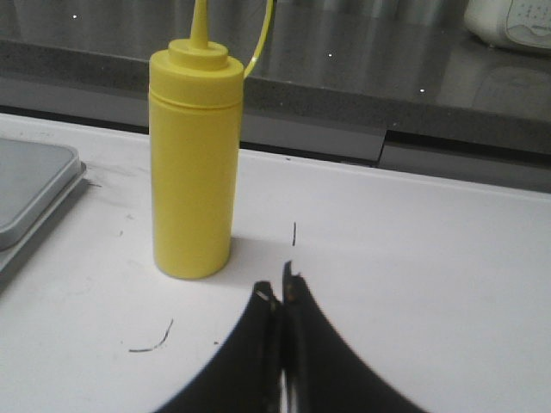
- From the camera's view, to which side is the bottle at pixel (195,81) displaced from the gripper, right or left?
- Left
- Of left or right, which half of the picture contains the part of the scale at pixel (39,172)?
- Left
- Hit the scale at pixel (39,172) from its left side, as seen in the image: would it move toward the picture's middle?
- Yes
